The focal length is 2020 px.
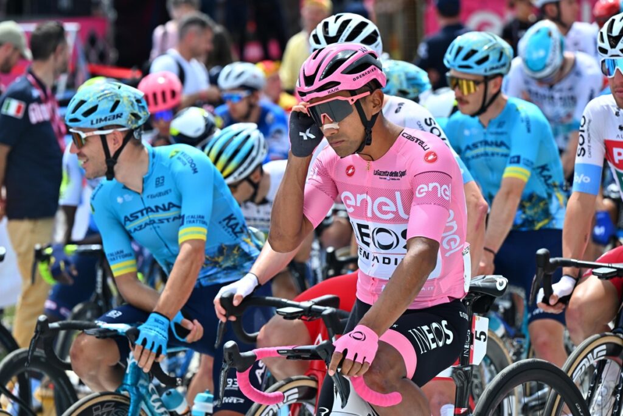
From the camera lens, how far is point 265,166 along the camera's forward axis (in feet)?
47.0

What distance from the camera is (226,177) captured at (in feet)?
43.8

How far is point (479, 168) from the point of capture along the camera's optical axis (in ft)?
43.1

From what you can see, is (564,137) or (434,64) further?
(434,64)

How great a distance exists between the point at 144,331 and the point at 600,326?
2200mm

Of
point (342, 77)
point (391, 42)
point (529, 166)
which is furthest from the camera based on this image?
point (391, 42)

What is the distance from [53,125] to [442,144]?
8.78m

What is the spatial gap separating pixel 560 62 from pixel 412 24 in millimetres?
14191

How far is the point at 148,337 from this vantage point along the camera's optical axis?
30.9ft

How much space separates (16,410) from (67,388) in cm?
32

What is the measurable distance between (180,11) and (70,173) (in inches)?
332

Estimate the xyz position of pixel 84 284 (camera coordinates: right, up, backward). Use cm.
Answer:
(-176, -59, -1573)

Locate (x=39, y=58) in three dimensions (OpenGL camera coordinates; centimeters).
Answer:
(-221, 121, -1641)

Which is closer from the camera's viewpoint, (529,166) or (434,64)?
(529,166)

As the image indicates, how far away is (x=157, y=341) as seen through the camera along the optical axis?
9461 millimetres

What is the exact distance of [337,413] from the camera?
7.67 m

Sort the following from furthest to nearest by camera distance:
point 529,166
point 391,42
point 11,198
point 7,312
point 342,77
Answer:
point 391,42, point 7,312, point 11,198, point 529,166, point 342,77

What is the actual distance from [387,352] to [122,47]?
2321 cm

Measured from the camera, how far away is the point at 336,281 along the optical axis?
9852mm

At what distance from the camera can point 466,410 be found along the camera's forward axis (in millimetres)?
8328

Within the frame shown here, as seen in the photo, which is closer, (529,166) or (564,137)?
(529,166)

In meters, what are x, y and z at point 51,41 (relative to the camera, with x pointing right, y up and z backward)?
(-2.13, 1.36, -16.55)

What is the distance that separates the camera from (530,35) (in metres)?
16.1
